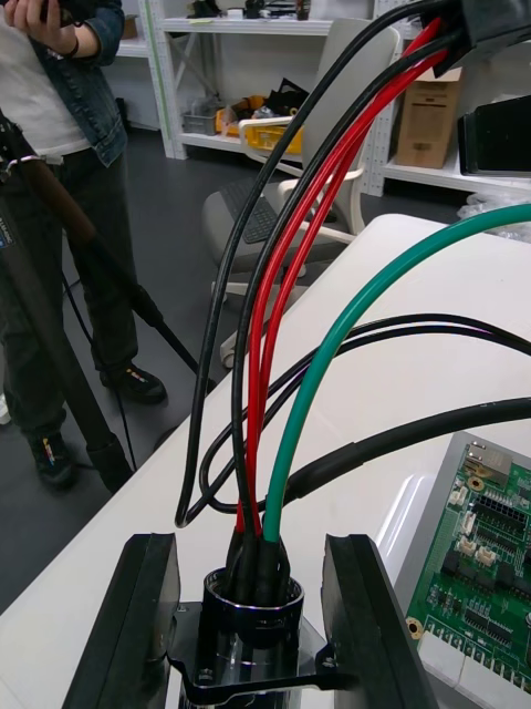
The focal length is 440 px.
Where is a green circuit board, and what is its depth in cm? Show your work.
Pixel: (475, 582)
Endpoints: (469, 444), (469, 656)
Size in pixels = 656 - 444 = 212 px
Physical size ≈ 11.9 cm
Depth = focal length · physical size / size in pixels = 440 · 11.9 / 212 = 24.7 cm
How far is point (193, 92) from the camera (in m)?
3.387
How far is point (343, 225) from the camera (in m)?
1.347
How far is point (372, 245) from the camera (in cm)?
78.8
